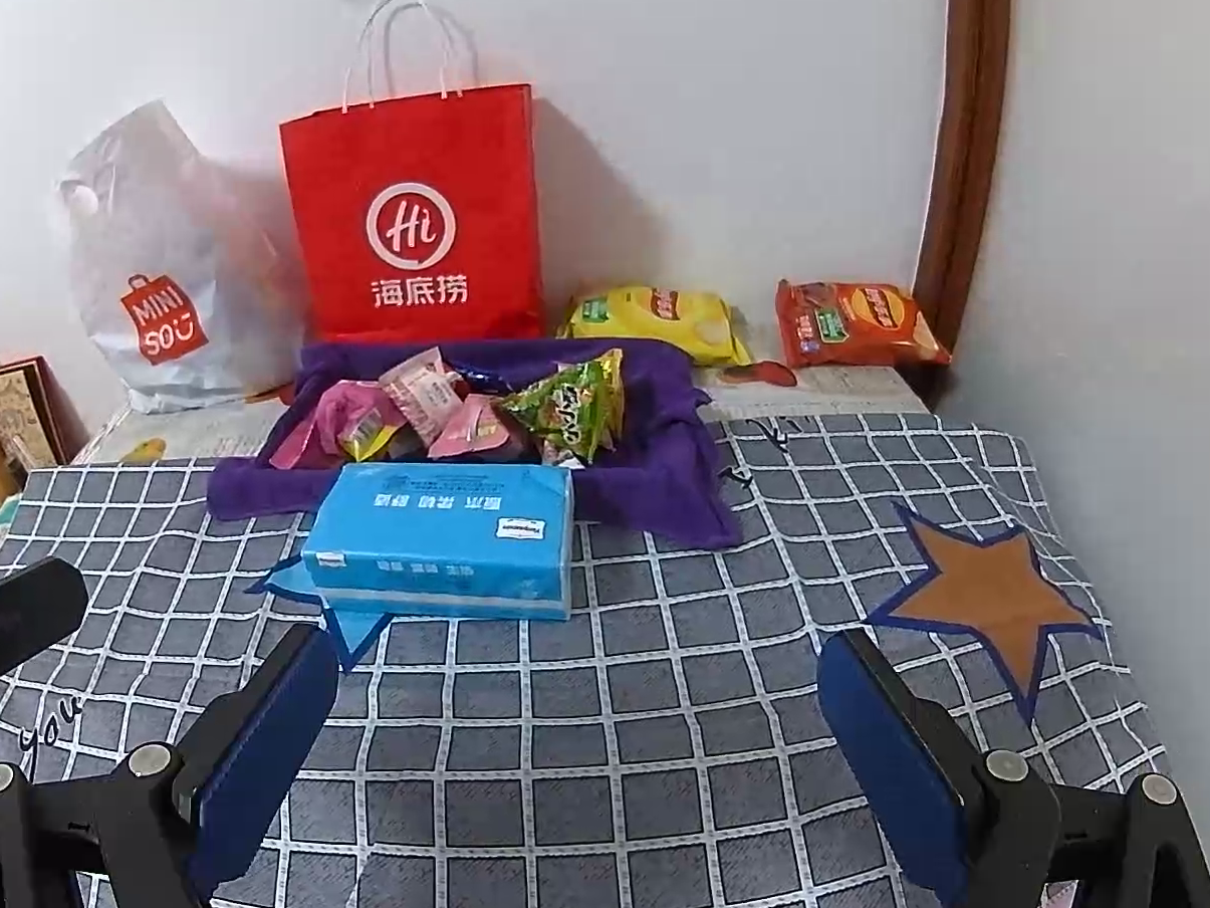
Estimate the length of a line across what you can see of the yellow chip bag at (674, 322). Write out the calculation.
Actual span ≈ 17.7 cm
Edge pixels: (572, 300), (741, 337)
Span in the image = √((741 - 572)² + (337 - 300)²) = 173 px
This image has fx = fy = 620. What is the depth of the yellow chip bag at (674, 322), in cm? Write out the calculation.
Depth = focal length × actual span / span in the image = 620 × 17.7 / 173 = 63.4 cm
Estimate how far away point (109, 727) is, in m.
0.27
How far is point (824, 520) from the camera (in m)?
0.42
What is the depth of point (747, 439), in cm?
49.7
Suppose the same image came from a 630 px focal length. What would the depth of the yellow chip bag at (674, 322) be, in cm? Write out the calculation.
Depth = focal length × actual span / span in the image = 630 × 17.7 / 173 = 64.5 cm
